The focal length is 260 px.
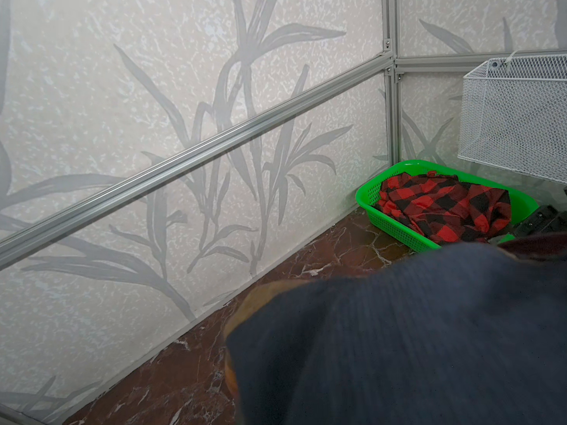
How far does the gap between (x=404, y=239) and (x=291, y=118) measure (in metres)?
0.415

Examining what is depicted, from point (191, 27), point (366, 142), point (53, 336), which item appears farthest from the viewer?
point (366, 142)

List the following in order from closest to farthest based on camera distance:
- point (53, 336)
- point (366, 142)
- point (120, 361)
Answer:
point (53, 336) < point (120, 361) < point (366, 142)

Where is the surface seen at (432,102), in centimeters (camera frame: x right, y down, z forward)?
(42.1, -29.0, 72.6)

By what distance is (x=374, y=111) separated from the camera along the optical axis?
81.8 cm

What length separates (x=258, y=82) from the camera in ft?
1.985

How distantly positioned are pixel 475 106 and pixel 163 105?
64.2 centimetres

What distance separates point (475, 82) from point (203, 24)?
1.778ft

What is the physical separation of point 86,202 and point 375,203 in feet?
2.388

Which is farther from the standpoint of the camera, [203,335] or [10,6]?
[203,335]

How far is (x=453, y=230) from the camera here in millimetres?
595

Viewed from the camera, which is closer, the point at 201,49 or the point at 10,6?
the point at 10,6

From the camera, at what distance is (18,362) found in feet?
1.833

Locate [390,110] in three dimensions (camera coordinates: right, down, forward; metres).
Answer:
(0.343, -0.304, 0.828)

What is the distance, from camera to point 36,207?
1.585ft

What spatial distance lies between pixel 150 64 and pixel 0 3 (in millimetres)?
189

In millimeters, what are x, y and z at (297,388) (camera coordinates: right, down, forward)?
(4, 45, 71)

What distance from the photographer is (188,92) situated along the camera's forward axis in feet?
1.776

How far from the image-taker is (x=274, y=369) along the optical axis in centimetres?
7.9

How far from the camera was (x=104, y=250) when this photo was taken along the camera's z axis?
1.868 feet

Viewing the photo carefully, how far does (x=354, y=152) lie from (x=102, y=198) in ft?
2.245

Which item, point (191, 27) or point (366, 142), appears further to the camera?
point (366, 142)

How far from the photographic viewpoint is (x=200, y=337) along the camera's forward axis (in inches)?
26.65
